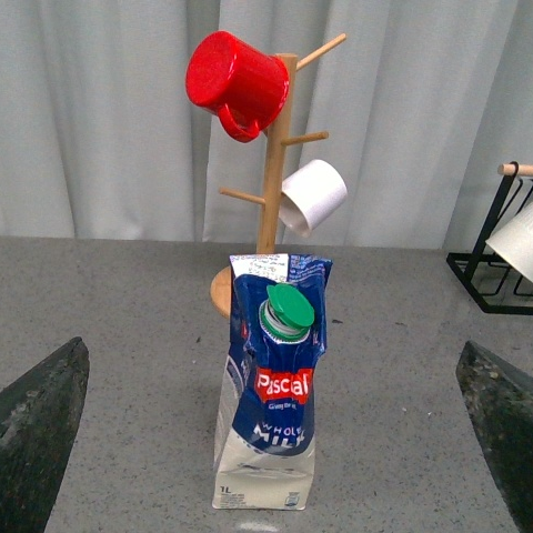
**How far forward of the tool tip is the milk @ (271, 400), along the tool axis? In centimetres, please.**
10.4

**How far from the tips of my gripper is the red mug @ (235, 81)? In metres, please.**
0.329

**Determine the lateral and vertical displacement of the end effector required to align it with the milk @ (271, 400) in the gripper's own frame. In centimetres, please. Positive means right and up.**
[1.4, -12.2]

